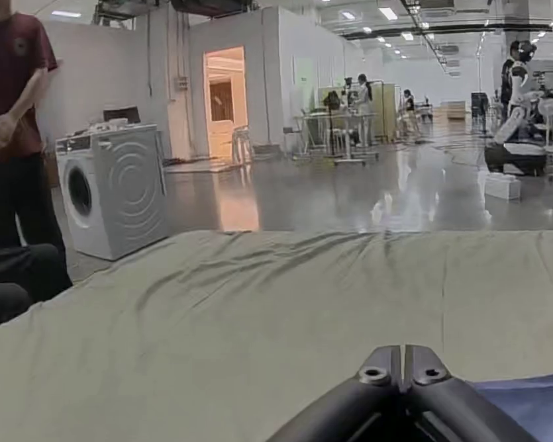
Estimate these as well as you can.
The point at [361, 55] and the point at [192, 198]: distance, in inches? 187.2
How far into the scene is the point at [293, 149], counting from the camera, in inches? 274.8
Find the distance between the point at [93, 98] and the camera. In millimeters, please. 6642
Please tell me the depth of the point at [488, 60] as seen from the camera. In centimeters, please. 597.8
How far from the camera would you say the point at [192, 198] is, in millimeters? 4664
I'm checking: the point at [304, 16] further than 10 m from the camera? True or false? False
